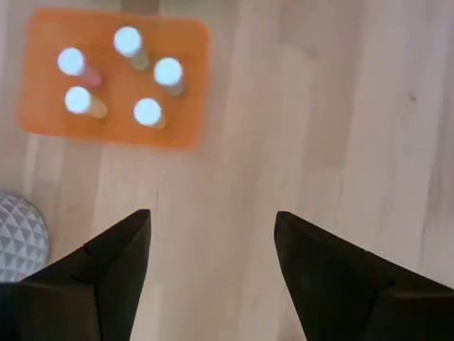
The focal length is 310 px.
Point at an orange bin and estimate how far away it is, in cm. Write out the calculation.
Pixel: (188, 119)
Edges: (23, 68), (206, 86)
Span in pixels = sqrt((206 - 23)**2 + (86 - 68)**2) = 184 px
Real span ~ 19.5 cm
Distance from the camera = focal length * real span / span in pixels = 310 * 19.5 / 184 = 32.9 cm
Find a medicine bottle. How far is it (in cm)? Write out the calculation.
Pixel: (147, 112)
Edges: (133, 113), (162, 113)
Span in pixels = 162 - 133 = 29 px
Real span ~ 2.8 cm
Distance from the camera = focal length * real span / span in pixels = 310 * 2.8 / 29 = 29.9 cm
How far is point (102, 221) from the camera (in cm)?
36.7
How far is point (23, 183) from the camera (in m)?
0.374
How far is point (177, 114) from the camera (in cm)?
35.9
